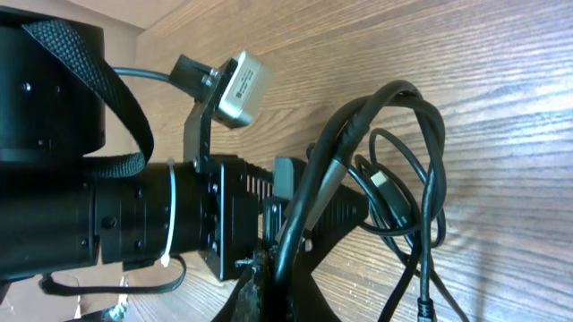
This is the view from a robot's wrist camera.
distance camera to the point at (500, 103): 234 millimetres.
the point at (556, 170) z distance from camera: 210 millimetres.
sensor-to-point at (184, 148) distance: 198 millimetres.
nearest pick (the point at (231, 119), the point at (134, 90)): The point at (231, 119).
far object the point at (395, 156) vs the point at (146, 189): The point at (395, 156).
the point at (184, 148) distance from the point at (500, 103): 249 millimetres.
